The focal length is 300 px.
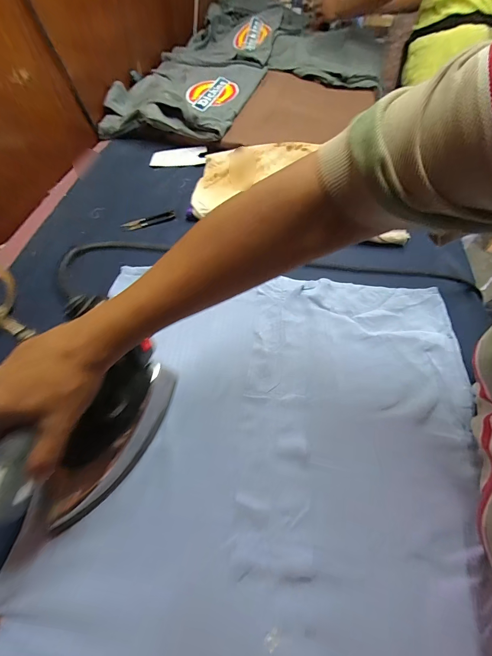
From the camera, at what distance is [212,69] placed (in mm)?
915

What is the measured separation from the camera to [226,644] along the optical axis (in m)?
0.252

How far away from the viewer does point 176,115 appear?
696 mm

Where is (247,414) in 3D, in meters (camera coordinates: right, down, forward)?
(0.001, 0.106, 0.360)

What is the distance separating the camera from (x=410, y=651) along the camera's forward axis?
0.803 feet

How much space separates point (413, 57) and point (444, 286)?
0.982 m

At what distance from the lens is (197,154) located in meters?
0.687

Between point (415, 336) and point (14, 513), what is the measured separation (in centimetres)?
48.2

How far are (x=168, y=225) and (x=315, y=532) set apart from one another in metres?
0.522

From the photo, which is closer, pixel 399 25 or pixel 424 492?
pixel 424 492

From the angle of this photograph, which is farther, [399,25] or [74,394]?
[399,25]

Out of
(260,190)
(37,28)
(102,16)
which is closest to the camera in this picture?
(260,190)

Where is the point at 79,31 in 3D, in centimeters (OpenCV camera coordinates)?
(-38.2, -67.8, 67.6)

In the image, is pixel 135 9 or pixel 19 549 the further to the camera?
pixel 135 9

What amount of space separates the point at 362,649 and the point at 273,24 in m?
1.610

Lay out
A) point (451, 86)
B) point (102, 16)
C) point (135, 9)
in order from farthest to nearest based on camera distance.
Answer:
point (135, 9) → point (102, 16) → point (451, 86)

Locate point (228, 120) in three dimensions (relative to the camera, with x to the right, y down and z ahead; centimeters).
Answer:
(-4.1, -49.9, 71.0)

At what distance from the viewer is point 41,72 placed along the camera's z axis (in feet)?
1.845

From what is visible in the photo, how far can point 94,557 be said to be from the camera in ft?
0.927

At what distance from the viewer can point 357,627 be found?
255 millimetres

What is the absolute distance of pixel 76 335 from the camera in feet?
0.731

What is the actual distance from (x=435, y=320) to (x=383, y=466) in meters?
0.237

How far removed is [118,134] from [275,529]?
0.872 m
